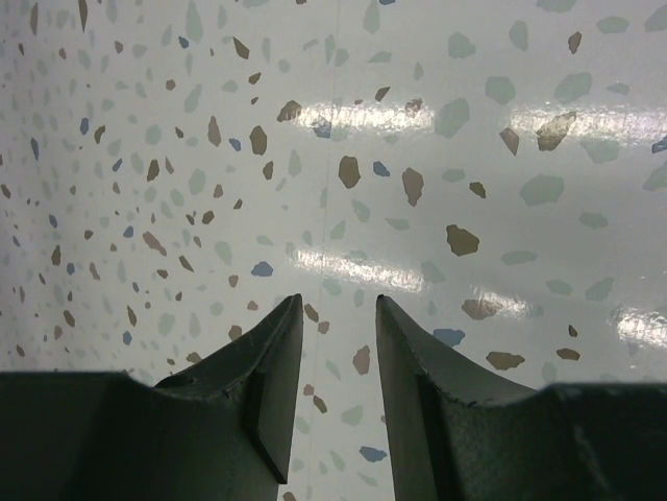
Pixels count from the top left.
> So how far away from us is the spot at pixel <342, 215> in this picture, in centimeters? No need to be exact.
25
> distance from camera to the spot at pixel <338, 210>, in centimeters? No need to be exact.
26
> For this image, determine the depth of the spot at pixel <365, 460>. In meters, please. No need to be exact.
0.28
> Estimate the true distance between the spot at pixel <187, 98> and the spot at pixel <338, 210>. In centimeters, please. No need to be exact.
15
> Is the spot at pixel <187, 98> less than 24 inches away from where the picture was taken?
Yes
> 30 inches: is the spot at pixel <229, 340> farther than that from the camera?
No
